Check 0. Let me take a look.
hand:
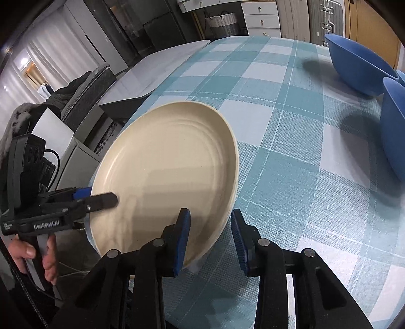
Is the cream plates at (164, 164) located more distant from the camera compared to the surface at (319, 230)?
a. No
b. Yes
b
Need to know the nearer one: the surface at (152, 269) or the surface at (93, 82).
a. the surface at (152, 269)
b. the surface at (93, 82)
a
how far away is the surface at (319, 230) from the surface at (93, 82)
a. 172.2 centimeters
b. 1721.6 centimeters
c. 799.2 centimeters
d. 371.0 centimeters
a
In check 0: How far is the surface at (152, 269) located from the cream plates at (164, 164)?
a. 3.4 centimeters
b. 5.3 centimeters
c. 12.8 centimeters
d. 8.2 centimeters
c
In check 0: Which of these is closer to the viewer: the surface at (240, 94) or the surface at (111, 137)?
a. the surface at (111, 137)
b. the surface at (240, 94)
b
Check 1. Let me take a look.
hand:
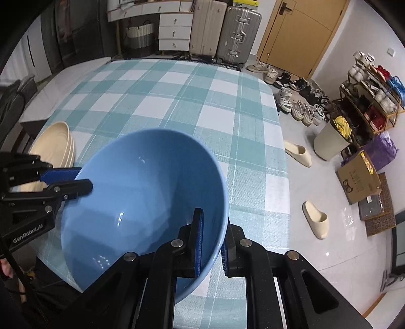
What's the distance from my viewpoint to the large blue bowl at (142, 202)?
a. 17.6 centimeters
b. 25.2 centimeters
a
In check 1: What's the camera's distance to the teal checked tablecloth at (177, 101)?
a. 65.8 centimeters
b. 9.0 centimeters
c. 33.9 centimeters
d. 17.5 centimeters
c
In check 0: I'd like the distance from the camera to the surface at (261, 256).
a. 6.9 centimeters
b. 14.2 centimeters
a
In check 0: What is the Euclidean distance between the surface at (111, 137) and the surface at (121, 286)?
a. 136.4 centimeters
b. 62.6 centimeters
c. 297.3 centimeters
a
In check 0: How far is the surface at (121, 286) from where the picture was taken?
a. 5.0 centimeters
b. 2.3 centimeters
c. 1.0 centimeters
a
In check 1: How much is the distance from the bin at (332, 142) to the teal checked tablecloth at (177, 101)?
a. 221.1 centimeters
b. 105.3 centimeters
b
